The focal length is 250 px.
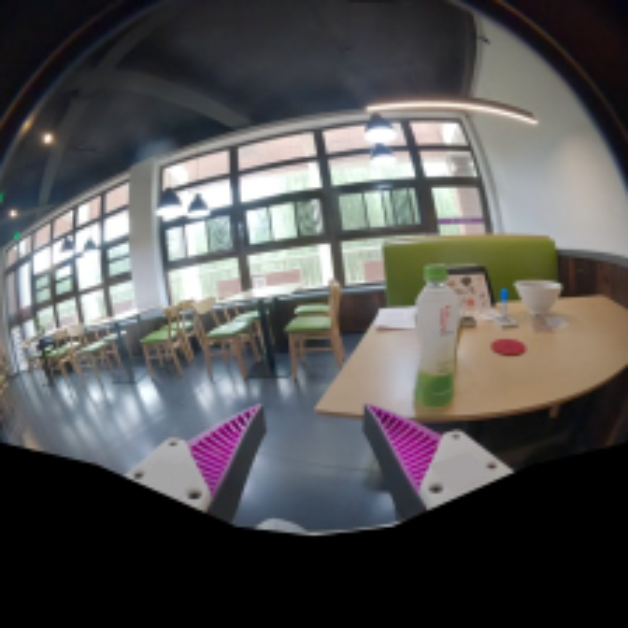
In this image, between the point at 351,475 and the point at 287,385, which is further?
the point at 287,385

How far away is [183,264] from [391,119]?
3.57m

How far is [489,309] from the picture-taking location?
2.261 ft

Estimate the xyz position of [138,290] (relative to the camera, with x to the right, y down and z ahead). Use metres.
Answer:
(-2.580, -0.336, 2.911)

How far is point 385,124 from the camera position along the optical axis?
5.644ft

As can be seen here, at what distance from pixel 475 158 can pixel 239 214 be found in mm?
3296

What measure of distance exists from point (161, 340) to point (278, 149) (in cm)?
282.4

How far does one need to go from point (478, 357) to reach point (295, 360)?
1828 millimetres

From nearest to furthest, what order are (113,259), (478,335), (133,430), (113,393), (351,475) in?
(478,335) → (351,475) → (133,430) → (113,393) → (113,259)

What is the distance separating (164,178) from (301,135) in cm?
221.1

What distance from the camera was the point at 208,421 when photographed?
5.204ft

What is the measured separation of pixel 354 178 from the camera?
271.9 centimetres

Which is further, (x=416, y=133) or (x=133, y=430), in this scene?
(x=416, y=133)

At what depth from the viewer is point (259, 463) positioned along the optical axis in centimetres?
117.3

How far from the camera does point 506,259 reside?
1080 mm

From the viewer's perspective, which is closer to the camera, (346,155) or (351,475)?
(351,475)

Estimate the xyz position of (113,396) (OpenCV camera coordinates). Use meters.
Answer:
(-2.258, 0.940, 1.901)

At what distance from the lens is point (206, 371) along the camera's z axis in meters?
2.56

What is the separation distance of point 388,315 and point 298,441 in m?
0.99

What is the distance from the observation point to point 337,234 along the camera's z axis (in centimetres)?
294.5

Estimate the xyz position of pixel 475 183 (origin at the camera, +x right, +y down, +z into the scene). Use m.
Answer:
(2.089, -1.683, 2.324)

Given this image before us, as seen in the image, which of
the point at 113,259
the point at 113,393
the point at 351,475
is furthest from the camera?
the point at 113,259

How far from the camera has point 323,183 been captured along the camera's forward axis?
2.80 meters
